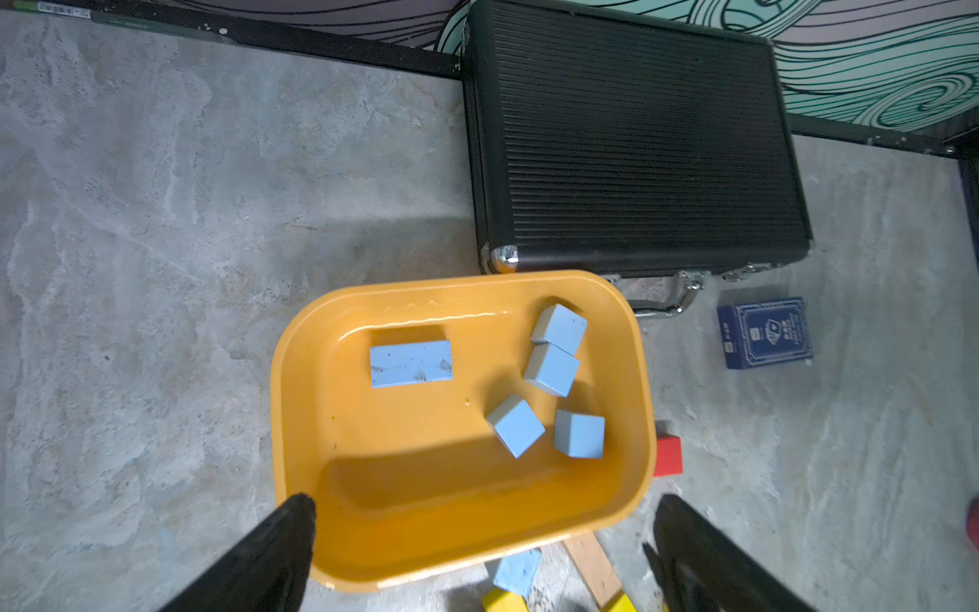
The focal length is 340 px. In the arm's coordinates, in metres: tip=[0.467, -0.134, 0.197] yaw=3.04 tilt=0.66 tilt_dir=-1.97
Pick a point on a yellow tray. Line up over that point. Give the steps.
Yellow tray: pixel (282, 382)
Going straight down, the gripper lands at: (433, 417)
Offset right in the picture ≈ -0.091 m
Offset up in the picture ≈ 0.029 m
Picture right, in the arm's axes = (cos(yaw), sin(yaw)) = (cos(3.04), sin(3.04)) = (-0.995, 0.101)
Picture up, in the arm's axes = (-sin(yaw), cos(yaw)) = (-0.101, -0.995)
Move = offset right * picture right + offset up * picture up = -0.091 * (-0.995, 0.101) + 0.029 * (-0.101, -0.995) = (0.088, -0.038) m
New position = tip + move = (0.467, -0.134) + (0.088, -0.038) = (0.555, -0.172) m
Distance to move = sqrt(0.088^2 + (-0.038)^2) = 0.096 m
Lined up before moving (within 0.02 m)? 0.096 >= 0.02, so no
